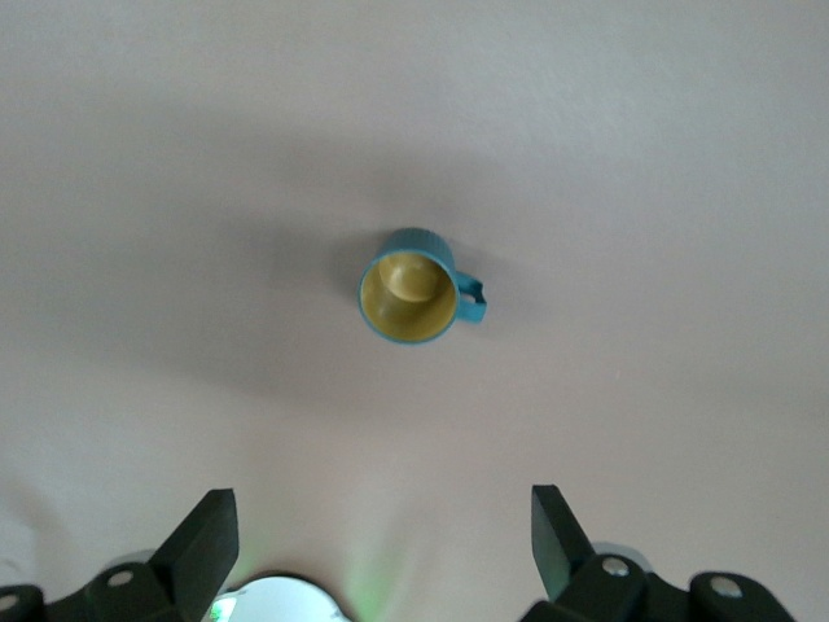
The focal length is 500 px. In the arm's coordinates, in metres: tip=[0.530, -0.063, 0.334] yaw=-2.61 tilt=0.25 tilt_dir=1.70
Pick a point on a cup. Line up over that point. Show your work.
Cup: pixel (412, 294)
Where the gripper would land: (437, 255)
Gap right in the image: about -0.024 m
Gap up in the image: about -0.037 m
Image right, in the arm's axes = (cos(yaw), sin(yaw)) = (cos(-2.61), sin(-2.61)) = (-0.862, -0.507)
Image up, in the arm's axes = (-sin(yaw), cos(yaw)) = (0.507, -0.862)
Move = gap right * image right + gap up * image up = -0.024 * (-0.862, -0.507) + (-0.037) * (0.507, -0.862) = (0.002, 0.044) m
Target = tip + move = (0.530, -0.063) + (0.002, 0.044) = (0.532, -0.019) m
Length of the move = sqrt(0.002^2 + 0.044^2) = 0.044 m
Lined up before moving (within 0.02 m)? 0.044 >= 0.02, so no
